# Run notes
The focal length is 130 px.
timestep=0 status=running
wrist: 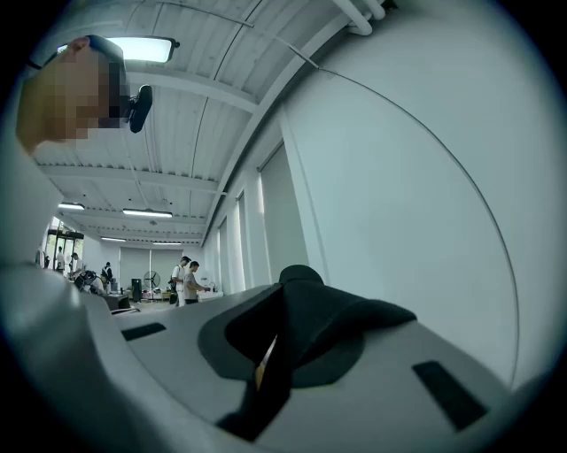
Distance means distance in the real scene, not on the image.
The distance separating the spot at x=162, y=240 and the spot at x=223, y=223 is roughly 2.89 m.
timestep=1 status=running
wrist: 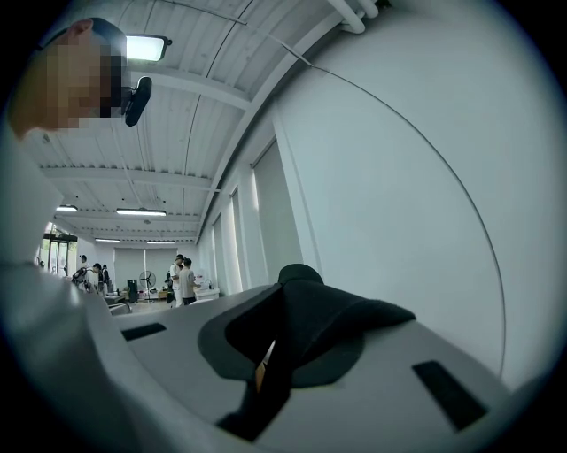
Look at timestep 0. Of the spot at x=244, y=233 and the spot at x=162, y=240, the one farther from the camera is the spot at x=162, y=240.
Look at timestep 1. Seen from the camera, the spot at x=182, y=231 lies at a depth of 4.29 m.
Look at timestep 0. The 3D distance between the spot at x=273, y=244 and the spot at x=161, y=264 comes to 5.53 m.
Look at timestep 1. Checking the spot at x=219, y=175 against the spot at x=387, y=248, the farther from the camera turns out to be the spot at x=219, y=175.
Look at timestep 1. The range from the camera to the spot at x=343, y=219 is 0.59 m.
